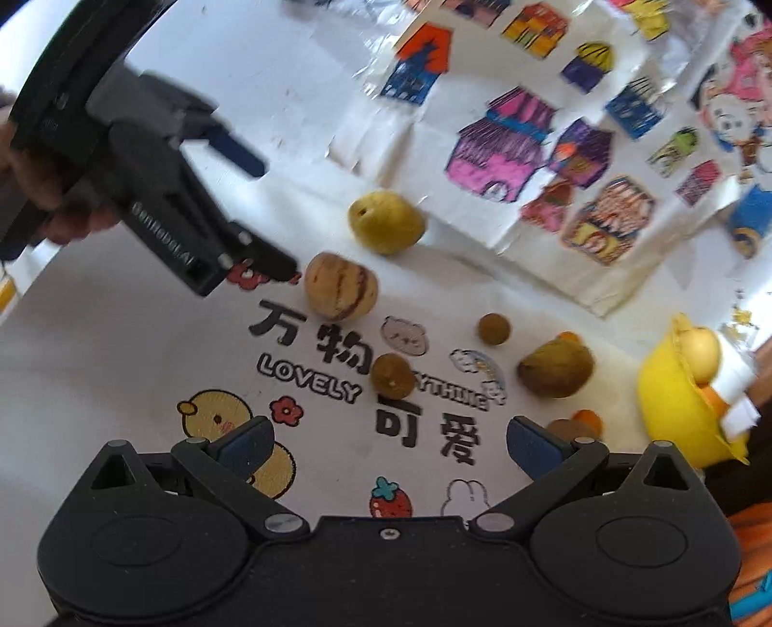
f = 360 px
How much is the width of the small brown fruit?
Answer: 1.1 inches
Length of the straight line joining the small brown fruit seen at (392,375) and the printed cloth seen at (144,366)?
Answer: 5.8 inches
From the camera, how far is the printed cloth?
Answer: 6.6 inches
